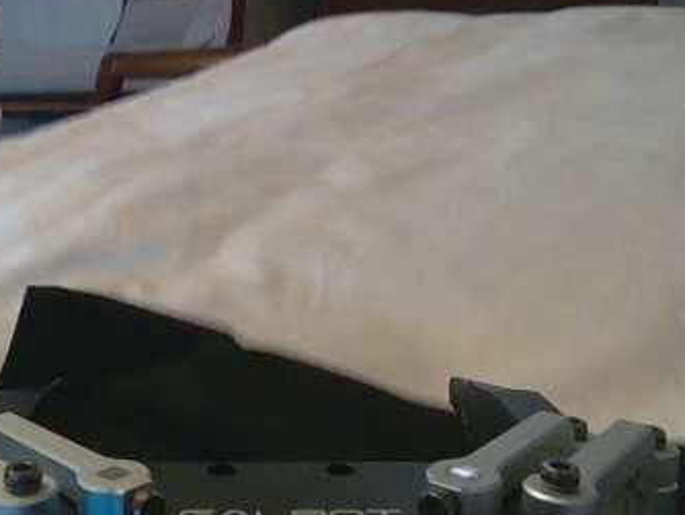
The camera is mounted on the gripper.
distance camera the spot at pixel column 314, row 48
Answer in m. Answer in a sentence.
Answer:
The depth is 1.111 metres.
Camera distance of the spot at pixel column 199, row 306, in m? Tell me briefly.
Answer:
About 0.364 metres from the camera.
Estimate the depth separation of the spot at pixel column 683, row 113 relative to the spot at pixel column 27, row 224. Answer in m. Tell me briefly.
Answer:
Just about 0.152 metres.
What depth does the camera see the spot at pixel column 554, row 319 at, in m? Answer in a sentence.
Answer:
I'd estimate 0.345 metres.
The spot at pixel column 314, row 48 is how far from the spot at pixel column 199, row 306, in m? Tell me briefly.
Answer:
Best guess: 0.811 metres.
Tell me the distance between the spot at pixel column 683, row 113 and the spot at pixel column 554, row 319. Answer in m. Answer in a sentence.
Answer:
That's roughly 0.333 metres.
camera to the spot at pixel column 546, row 497 longer than camera to the spot at pixel column 575, row 271?
Answer:
No.
